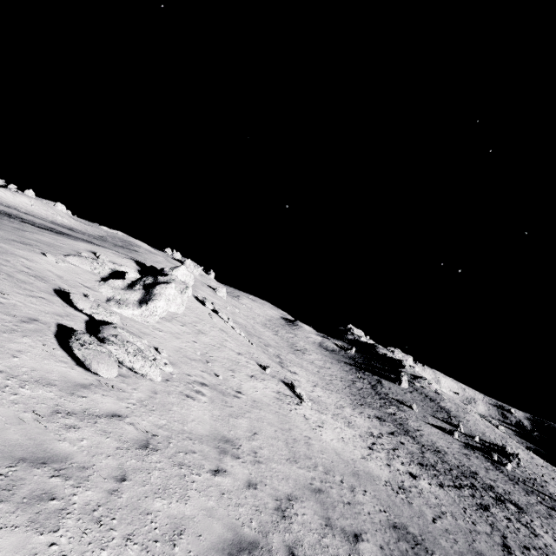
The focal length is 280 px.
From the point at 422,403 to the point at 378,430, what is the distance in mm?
40511

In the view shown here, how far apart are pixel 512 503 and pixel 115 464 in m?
35.5

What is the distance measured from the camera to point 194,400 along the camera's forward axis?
10695 millimetres

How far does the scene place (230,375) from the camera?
16.8m

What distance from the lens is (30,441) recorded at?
4805 mm

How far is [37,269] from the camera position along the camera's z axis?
11773 mm

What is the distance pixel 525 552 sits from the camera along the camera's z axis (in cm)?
1595

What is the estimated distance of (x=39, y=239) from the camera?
16031mm

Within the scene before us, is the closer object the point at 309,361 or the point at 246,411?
the point at 246,411

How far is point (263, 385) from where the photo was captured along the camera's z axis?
18875mm

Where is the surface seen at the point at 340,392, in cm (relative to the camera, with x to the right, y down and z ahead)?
(979, 1776, 4322)

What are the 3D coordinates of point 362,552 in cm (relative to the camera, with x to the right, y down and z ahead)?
(247, 801, 810)

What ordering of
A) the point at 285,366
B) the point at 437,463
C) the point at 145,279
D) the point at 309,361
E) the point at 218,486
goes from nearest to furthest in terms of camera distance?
the point at 218,486 → the point at 145,279 → the point at 437,463 → the point at 285,366 → the point at 309,361

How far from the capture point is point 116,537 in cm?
422

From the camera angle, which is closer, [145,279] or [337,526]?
[337,526]

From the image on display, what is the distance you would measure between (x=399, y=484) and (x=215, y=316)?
1790 cm

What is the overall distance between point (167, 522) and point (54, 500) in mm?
1930

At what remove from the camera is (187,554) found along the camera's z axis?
4.68m

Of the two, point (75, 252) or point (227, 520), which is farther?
point (75, 252)

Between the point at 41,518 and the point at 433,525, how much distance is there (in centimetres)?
1706

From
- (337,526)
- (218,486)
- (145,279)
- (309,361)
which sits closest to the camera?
(218,486)

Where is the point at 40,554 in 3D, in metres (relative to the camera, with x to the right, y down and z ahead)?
(-2.95, 3.44, 3.45)

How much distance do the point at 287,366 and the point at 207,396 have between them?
26741mm
